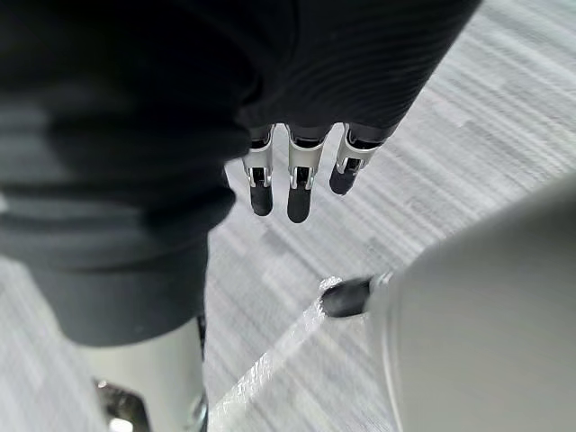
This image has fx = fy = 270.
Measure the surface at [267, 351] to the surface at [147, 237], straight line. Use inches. approx 21.0in
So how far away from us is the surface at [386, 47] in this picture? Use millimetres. Approximately 55mm.
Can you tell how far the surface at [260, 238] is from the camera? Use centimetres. 57.3cm from the camera.
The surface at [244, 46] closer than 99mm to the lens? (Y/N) Y
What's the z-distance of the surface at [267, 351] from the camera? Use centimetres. About 52.3cm from the camera.
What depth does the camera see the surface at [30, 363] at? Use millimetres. I'd say 634mm.
